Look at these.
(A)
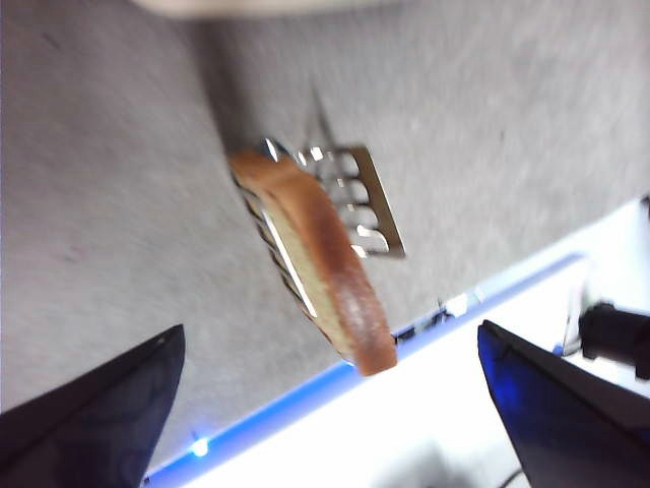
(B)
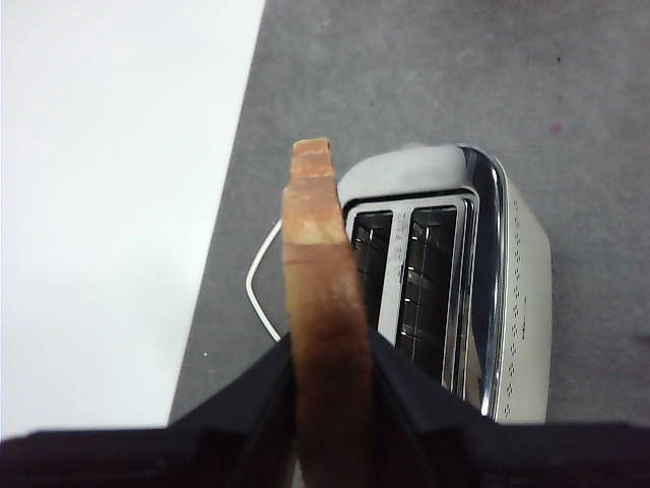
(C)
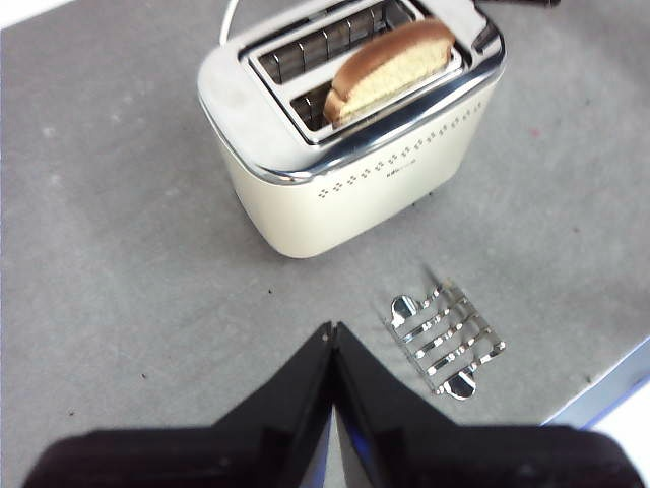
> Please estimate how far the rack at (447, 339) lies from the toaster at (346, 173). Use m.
0.217 meters
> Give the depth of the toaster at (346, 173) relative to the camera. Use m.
0.364 meters
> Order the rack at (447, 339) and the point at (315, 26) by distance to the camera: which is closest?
The point at (315, 26)
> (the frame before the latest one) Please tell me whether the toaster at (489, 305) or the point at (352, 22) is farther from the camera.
The point at (352, 22)
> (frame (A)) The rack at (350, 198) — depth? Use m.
0.344 meters
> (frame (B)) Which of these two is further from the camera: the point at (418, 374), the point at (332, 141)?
The point at (332, 141)
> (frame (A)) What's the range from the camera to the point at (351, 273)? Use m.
0.181 meters
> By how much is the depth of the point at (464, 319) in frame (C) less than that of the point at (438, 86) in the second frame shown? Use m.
0.135 meters
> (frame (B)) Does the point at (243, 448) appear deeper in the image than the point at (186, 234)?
No
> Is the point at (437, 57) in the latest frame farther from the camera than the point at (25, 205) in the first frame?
Yes
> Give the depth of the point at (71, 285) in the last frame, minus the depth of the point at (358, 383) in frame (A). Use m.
0.402 meters
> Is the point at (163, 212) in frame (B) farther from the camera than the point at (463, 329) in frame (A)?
Yes
